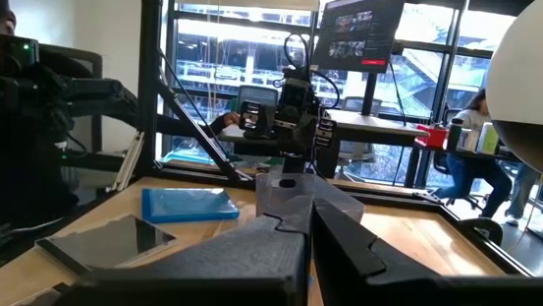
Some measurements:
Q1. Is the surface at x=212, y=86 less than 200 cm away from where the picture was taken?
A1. no

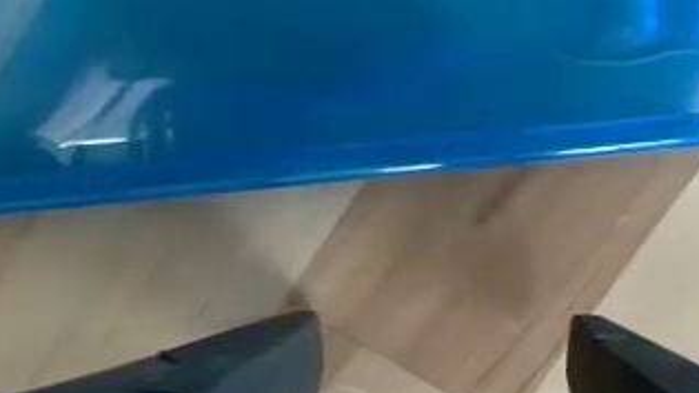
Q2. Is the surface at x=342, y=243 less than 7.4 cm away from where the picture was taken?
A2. no

